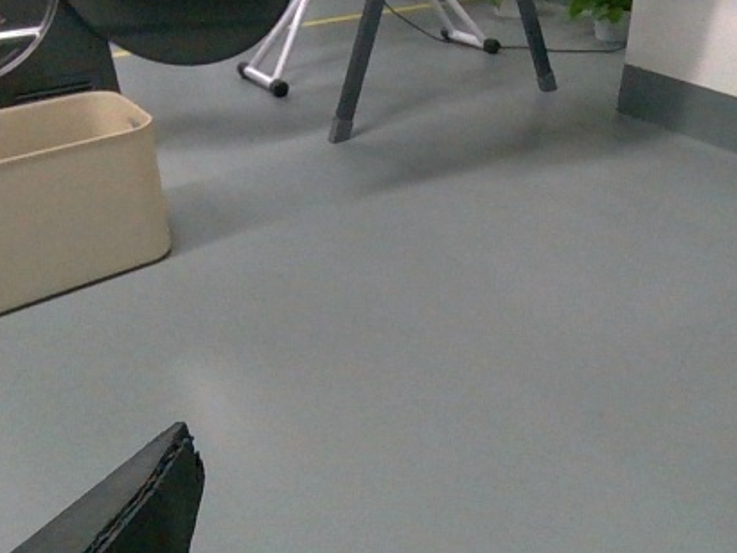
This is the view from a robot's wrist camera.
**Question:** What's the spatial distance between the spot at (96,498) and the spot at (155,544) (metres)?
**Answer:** around 0.010 metres

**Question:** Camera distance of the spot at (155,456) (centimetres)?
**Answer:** around 9.0 centimetres

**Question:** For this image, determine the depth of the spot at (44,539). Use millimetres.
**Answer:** around 76 millimetres

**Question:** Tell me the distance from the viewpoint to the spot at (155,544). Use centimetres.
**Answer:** around 8.7 centimetres

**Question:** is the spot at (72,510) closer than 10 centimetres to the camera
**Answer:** yep

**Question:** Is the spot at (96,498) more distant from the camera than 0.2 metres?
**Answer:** nope

